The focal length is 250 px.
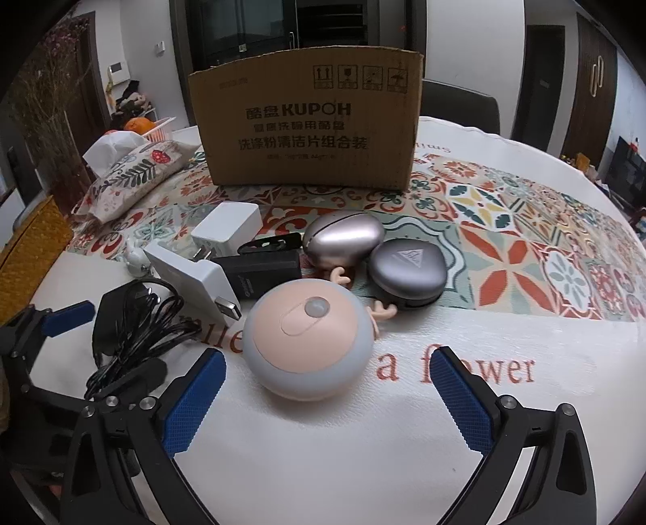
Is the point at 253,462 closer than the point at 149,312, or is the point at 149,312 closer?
the point at 253,462

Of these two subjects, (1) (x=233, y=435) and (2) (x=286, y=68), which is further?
(2) (x=286, y=68)

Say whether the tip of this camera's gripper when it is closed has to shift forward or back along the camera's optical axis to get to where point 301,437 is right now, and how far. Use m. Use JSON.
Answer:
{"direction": "back", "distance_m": 0.021}

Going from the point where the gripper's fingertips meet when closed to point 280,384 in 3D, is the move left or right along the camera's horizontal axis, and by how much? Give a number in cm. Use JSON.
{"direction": "left", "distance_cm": 2.2}

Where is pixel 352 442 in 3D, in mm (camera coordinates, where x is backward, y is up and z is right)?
(-106, -83, 13)

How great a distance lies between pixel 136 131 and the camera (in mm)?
340

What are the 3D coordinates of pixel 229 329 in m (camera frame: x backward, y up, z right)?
(-0.151, -0.033, -0.063)

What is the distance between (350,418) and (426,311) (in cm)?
8.3

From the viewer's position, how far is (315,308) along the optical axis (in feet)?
0.395

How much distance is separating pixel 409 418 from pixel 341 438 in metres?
0.037

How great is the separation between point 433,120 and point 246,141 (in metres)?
0.503

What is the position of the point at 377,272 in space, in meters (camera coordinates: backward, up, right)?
(-0.148, 0.003, 0.030)

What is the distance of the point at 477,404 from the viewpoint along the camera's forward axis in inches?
2.56

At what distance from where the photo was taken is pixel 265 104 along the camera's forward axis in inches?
7.39

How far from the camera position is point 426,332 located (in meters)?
0.144

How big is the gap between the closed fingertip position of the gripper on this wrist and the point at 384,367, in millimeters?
34

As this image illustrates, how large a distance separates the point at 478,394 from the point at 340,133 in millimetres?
226

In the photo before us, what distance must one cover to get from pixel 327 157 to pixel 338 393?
21.0 centimetres

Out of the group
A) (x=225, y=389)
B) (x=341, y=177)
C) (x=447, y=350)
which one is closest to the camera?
(x=447, y=350)

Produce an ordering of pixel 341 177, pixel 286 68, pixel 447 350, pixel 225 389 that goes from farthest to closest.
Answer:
pixel 341 177 > pixel 286 68 > pixel 225 389 > pixel 447 350

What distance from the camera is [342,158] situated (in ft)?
0.742

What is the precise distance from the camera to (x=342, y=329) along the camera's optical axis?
0.376 ft

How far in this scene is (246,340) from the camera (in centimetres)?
11.8

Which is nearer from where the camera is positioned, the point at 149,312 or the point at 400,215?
the point at 149,312

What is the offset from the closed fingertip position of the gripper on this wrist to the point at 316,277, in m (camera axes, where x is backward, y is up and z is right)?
(-0.047, 0.037, -0.008)

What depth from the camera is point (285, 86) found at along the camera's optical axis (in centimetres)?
17.2

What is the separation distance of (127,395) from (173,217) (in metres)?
0.222
